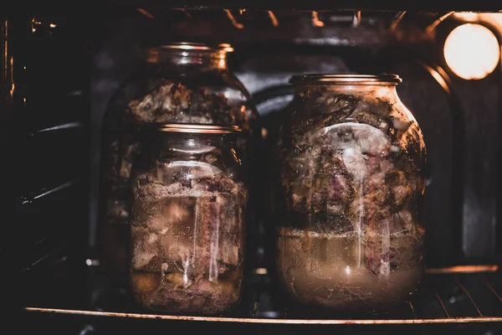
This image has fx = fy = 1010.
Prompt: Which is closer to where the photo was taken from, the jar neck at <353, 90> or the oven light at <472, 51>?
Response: It looks like the jar neck is nearer.

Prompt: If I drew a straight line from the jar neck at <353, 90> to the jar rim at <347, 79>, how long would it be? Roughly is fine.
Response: I'd say 2 cm.

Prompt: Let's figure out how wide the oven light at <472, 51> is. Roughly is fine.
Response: Around 6 cm, I'd say.

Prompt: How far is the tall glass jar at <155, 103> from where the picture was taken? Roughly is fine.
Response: Roughly 92 cm from the viewpoint.

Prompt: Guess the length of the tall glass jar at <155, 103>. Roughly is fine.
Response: Approximately 23 cm.

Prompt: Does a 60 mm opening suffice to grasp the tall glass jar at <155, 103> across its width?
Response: no

